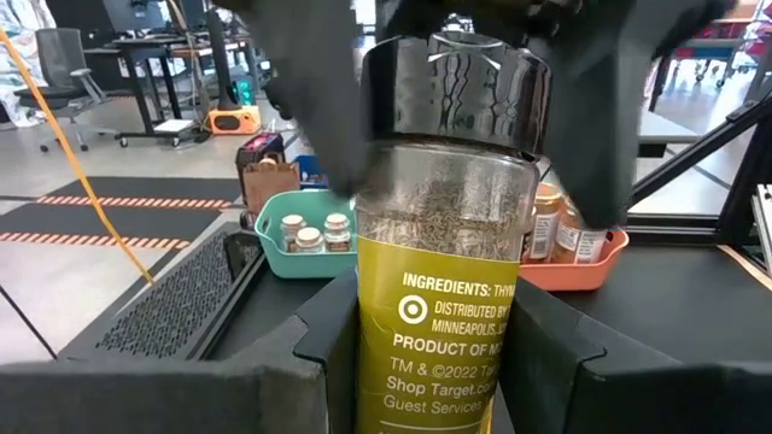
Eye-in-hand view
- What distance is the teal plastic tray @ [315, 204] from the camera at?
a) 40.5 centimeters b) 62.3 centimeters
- b)
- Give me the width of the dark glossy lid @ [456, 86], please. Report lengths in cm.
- 2.1 centimeters.
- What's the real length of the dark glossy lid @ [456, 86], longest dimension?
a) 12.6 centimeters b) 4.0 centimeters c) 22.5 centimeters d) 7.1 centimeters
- b)
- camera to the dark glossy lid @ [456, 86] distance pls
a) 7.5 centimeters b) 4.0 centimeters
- a)
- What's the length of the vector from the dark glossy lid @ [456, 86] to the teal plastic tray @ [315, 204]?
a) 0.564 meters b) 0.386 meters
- a)
